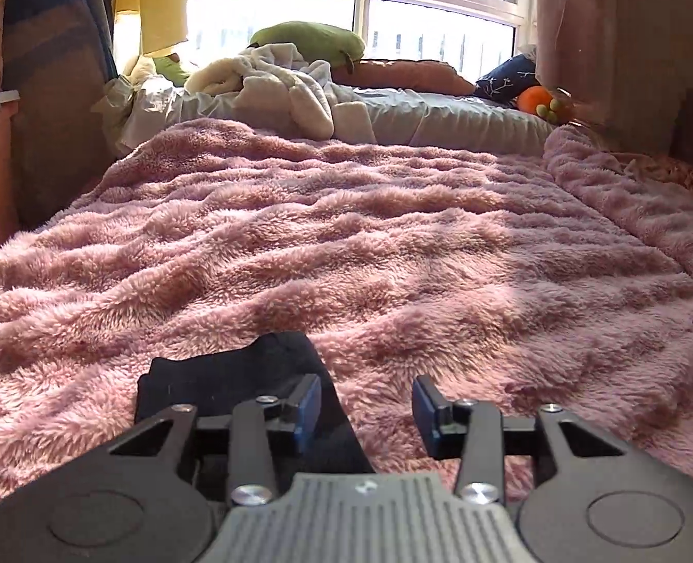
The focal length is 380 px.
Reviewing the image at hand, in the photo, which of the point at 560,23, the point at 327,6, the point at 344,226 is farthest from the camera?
the point at 327,6

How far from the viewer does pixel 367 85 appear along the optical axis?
1.268m

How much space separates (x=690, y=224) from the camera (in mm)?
459

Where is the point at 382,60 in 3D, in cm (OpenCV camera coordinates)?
(12.4, -82.9, 129.3)

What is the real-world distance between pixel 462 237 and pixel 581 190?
505mm

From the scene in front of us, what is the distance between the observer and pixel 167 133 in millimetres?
647

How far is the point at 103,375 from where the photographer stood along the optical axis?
0.731 feet

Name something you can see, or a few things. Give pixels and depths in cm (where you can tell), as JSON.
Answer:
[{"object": "blanket", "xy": [371, 232]}, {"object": "orange toy", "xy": [535, 98], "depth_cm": 116.6}, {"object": "pants", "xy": [248, 383], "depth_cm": 22.1}, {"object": "green plush", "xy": [309, 39], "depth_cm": 110.2}]

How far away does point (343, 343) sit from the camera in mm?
253

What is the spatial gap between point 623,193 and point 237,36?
1603 millimetres

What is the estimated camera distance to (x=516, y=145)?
1029mm

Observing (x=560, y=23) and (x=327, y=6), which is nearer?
(x=560, y=23)

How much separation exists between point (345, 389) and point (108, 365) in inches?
6.66

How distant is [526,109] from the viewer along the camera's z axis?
3.988 feet

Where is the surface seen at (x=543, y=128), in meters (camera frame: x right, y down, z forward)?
(0.622, -0.496, 1.070)

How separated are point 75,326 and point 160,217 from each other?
195mm

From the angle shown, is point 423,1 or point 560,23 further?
point 423,1

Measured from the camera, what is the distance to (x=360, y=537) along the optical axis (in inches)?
2.05
